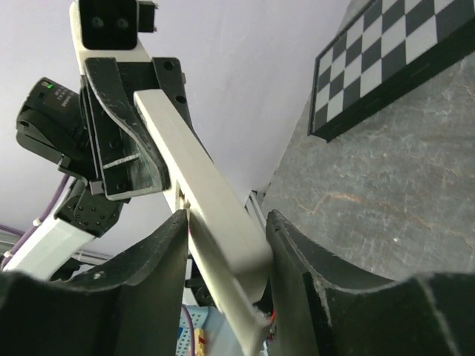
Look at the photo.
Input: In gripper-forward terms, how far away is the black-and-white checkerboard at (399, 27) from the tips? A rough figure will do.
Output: 281 mm
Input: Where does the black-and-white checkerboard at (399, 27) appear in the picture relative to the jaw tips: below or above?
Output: above
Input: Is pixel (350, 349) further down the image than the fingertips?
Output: yes
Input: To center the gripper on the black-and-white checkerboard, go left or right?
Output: right
